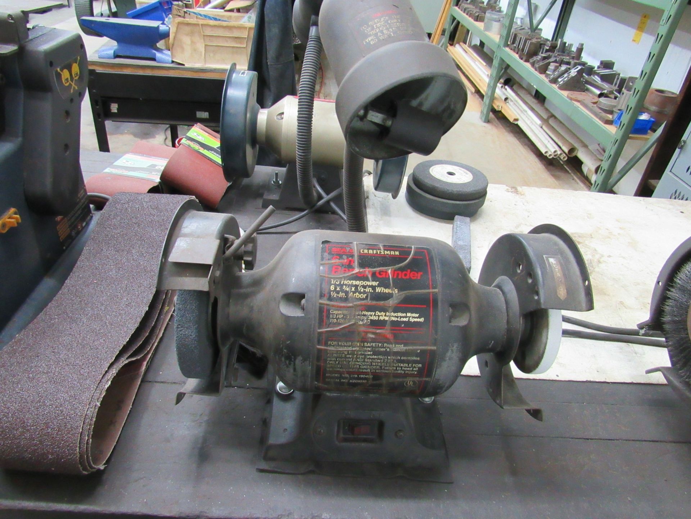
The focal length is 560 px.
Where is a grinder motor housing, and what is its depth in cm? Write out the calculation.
Location: (366, 335)
Edges: (176, 338), (591, 307)
Apparent span = √((591 − 176)² + (338 − 307)²) = 416 px
Physical span ≈ 34.0 cm
Distance = focal length × physical span ÷ apparent span = 560 × 34.0 ÷ 416 = 45.8 cm
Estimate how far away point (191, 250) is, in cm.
43.5
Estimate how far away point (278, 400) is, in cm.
50.3
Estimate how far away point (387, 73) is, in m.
0.397
